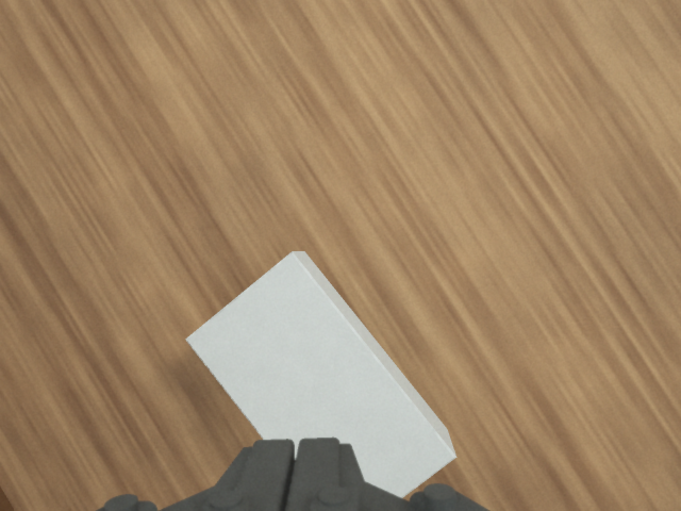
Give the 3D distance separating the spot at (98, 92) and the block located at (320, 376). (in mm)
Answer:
Somewhere around 142mm.
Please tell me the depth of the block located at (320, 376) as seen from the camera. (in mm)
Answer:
That's 165mm.
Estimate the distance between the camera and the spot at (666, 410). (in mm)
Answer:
About 181mm from the camera.
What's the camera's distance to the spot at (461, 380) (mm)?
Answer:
Maybe 187mm.
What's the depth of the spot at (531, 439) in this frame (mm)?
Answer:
It's roughly 185mm from the lens.
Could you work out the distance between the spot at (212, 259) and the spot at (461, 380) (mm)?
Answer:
It's about 106mm.
